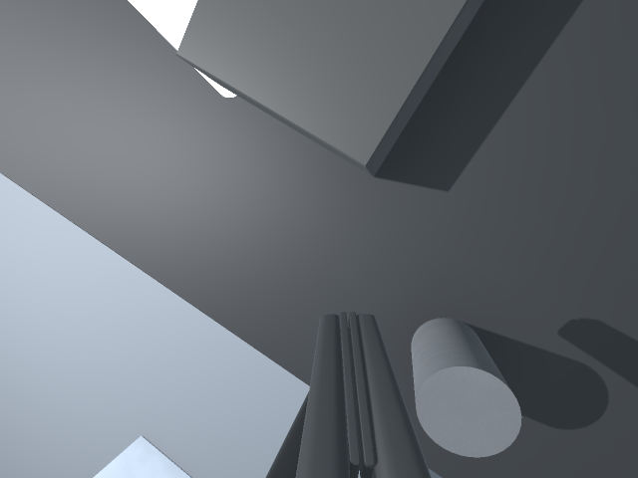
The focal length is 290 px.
<question>How far into the scene is the point at <377, 295>, counting from the camera? [centimeters] A rough figure will do. Just the number.</question>
<answer>19</answer>
<question>What's the z-distance of the point at <333, 57> from the camera? [centimeters] A rough figure will do. Just the number.</question>
<answer>14</answer>
<question>Would the point at <478, 314> be farther from the viewpoint than the cylinder at <462, 390>? (yes/no)</question>
<answer>Yes</answer>
<question>Which is farther away in this picture, the point at <126, 441> or the point at <530, 363>?</question>
<answer>point at <126, 441></answer>
<question>Could you tell me how far apart the cylinder at <462, 390> and the point at <333, 57> really are? [centimeters] A rough figure will do. Just the number.</question>
<answer>16</answer>
<question>Which object lies further away from the lens, the point at <389, 249> or the point at <81, 194>?</question>
<answer>point at <81, 194></answer>
<question>In three-dimensional space, how far apart are the point at <126, 441> and the point at <377, 295>? [centimeters] A rough figure will do. Just the number.</question>
<answer>152</answer>
<question>How far would I have to move to get from the point at <478, 314> to the point at <530, 363> in a straight line? [centimeters] A rough figure will do. Just the number.</question>
<answer>4</answer>
